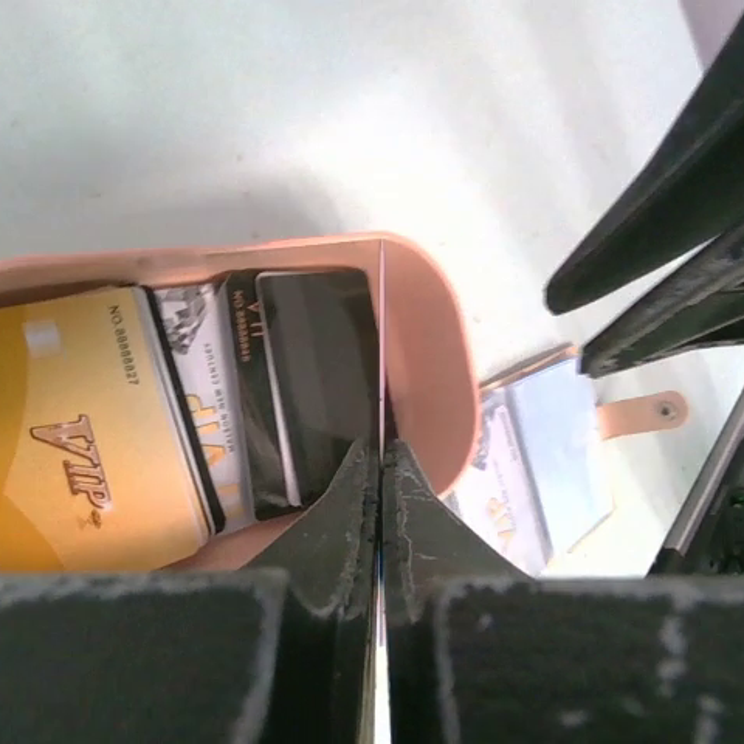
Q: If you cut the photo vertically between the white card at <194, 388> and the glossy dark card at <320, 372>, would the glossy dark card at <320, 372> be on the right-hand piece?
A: yes
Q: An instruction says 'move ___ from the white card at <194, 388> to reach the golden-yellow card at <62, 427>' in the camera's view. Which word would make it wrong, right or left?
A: right
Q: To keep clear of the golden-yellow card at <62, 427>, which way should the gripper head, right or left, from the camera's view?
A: right
